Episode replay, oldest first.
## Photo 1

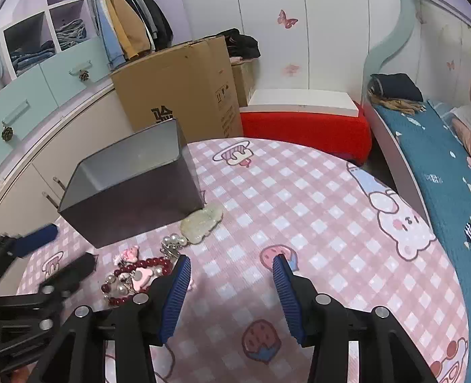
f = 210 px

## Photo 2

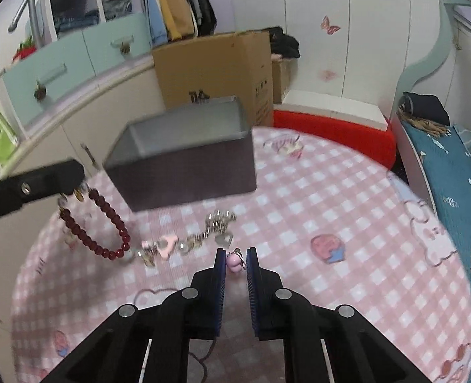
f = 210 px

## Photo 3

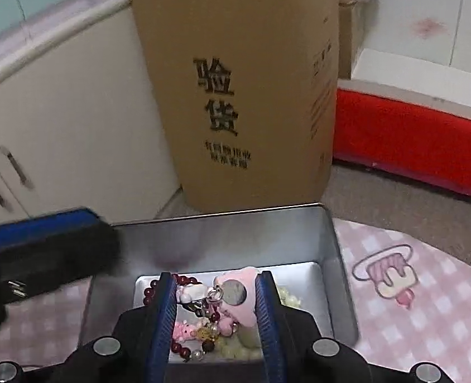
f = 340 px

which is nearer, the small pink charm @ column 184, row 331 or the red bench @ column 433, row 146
The small pink charm

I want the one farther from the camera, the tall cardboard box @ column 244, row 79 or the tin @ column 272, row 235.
The tall cardboard box

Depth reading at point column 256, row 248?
Roughly 9.4 inches

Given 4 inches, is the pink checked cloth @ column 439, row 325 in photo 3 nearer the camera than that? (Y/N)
N

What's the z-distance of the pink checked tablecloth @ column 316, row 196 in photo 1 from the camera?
Roughly 7.7 inches

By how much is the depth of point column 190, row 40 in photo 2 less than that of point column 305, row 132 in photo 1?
17.8 inches

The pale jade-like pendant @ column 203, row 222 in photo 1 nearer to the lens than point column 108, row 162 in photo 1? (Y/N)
Y

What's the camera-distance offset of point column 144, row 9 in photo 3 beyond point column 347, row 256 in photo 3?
Roughly 19.6 inches

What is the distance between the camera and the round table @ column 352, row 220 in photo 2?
Roughly 6.8 inches

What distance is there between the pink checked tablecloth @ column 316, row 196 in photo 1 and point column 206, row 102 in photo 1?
Roughly 26.3 inches

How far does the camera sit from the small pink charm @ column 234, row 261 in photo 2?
Roughly 5.6 inches

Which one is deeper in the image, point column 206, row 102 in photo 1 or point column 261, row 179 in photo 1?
Point column 206, row 102 in photo 1

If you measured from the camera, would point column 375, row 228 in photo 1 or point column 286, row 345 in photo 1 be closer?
Point column 286, row 345 in photo 1

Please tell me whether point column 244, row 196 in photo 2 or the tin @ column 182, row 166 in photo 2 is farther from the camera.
Point column 244, row 196 in photo 2

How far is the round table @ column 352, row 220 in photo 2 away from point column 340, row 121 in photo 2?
Roughly 40.6 inches

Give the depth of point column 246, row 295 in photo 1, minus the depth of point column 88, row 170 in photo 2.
-19.7 inches

